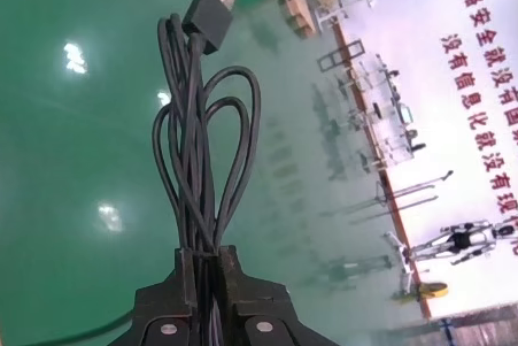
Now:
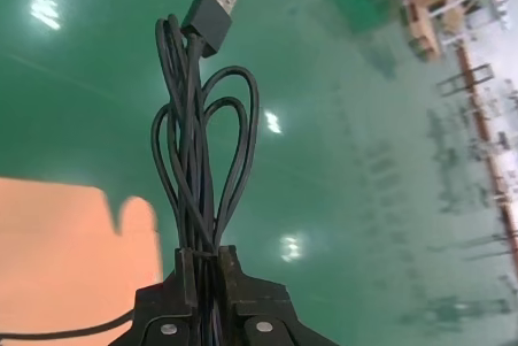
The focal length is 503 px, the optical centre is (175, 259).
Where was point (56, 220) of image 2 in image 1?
out of view
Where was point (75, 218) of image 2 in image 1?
out of view
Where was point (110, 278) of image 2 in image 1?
out of view
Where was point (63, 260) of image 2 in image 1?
out of view
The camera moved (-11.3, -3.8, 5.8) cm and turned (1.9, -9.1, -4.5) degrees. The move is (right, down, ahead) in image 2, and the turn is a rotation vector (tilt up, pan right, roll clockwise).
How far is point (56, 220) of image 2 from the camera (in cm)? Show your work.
Same point in image 1: out of view, so can't triangulate
Depth ~ 45.8 cm
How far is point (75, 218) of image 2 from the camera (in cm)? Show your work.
Same point in image 1: out of view, so can't triangulate
Depth ~ 47.4 cm
